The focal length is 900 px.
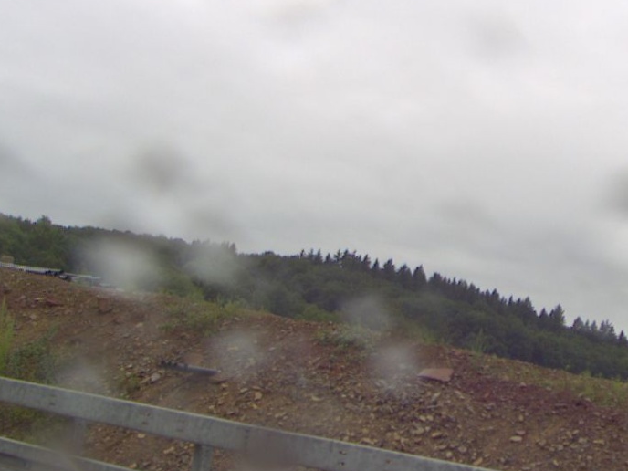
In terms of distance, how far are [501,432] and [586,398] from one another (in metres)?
1.57

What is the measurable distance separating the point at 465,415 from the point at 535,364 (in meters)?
2.57

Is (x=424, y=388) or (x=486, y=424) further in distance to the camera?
(x=424, y=388)

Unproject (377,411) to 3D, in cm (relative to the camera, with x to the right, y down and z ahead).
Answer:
(94, 250, 1326)

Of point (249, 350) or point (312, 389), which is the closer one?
point (312, 389)

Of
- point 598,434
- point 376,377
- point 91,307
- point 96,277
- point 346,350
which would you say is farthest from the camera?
point 96,277

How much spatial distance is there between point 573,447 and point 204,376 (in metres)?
6.64

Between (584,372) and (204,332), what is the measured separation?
7410 mm

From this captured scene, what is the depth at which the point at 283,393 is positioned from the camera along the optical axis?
14.4 metres

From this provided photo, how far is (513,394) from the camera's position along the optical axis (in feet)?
42.8

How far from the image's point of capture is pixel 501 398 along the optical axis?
12942mm

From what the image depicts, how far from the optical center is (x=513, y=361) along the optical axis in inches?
577

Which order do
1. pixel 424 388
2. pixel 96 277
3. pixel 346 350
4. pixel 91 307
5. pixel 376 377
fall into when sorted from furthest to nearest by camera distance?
pixel 96 277, pixel 91 307, pixel 346 350, pixel 376 377, pixel 424 388

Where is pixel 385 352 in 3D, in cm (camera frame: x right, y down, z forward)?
(122, 191, 1520)

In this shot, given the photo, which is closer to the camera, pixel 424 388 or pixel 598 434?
pixel 598 434

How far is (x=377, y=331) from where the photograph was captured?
15.8 meters

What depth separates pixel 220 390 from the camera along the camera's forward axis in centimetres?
1507

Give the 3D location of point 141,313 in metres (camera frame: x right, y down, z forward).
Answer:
(-3.44, 1.56, 18.95)

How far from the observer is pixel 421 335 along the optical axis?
15.7 meters

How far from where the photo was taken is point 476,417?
12375mm

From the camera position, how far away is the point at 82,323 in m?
19.4

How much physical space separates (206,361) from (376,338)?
9.85 feet

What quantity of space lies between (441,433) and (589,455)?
2.13 meters
